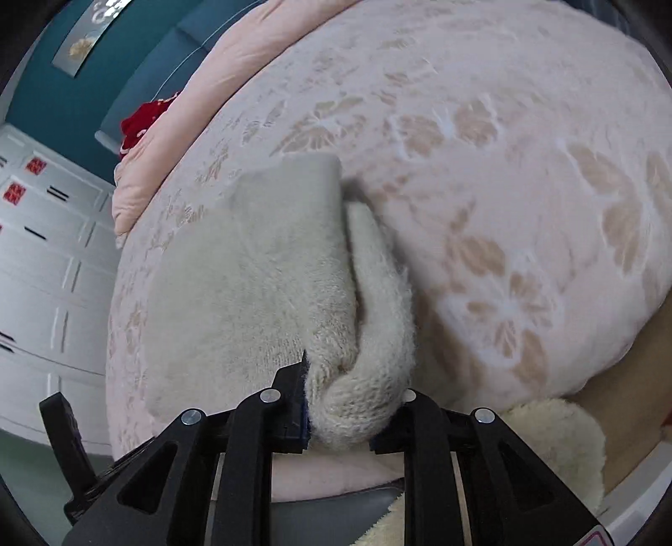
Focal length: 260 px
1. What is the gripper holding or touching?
It is gripping a bunched-up part of a cream-coloured knitted item.
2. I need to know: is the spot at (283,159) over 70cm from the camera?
Nope.
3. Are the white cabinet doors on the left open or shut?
The white cabinet doors look shut.
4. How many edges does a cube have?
Twelve edges
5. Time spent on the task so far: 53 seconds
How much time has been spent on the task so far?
So far, 53 seconds have been spent on the task.
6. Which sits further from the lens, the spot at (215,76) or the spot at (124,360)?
spot at (215,76)
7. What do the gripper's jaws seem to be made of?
They seem to be made of black plastic.
